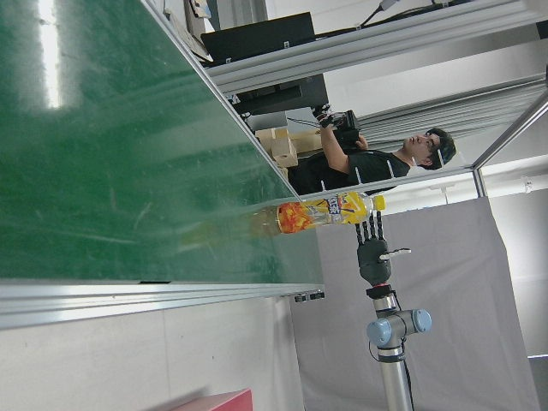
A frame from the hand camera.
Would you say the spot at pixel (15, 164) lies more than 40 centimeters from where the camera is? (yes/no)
No
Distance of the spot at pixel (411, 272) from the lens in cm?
Approx. 174.3 centimeters
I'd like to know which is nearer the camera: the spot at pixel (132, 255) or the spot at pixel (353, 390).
The spot at pixel (132, 255)
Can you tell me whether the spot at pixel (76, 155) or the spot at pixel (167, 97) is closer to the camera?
The spot at pixel (76, 155)
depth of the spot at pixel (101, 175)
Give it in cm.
Approx. 23.7 centimeters
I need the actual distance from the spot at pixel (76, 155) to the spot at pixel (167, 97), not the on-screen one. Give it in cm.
Approx. 15.8 centimeters
